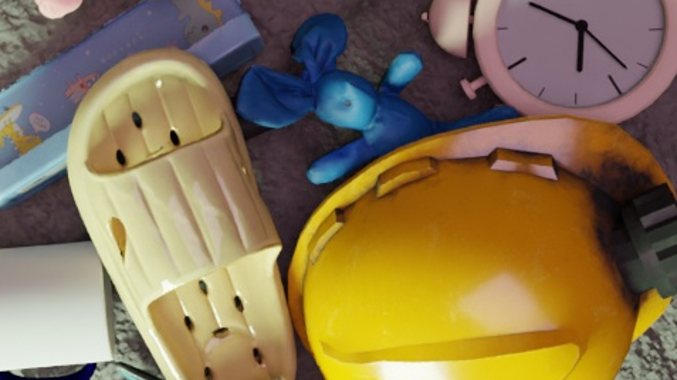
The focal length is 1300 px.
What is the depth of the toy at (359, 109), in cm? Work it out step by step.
Opposite edges: (236, 96), (516, 116)
Real size ≈ 17.9 cm
Apparent size = sqrt((516 - 236)^2 + (116 - 96)^2) = 281 px
Depth = focal length * real size / apparent size = 1300 * 17.9 / 281 = 82.8 cm
